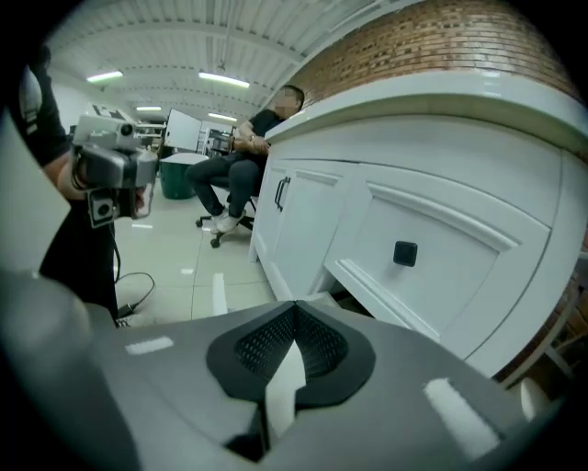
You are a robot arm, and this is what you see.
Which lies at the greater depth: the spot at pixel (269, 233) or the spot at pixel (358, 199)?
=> spot at pixel (269, 233)
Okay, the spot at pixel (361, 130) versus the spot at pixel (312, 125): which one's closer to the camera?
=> spot at pixel (361, 130)
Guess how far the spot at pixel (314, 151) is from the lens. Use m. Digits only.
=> 0.355
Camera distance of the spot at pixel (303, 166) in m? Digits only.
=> 0.402
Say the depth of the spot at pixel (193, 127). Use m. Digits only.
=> 2.936
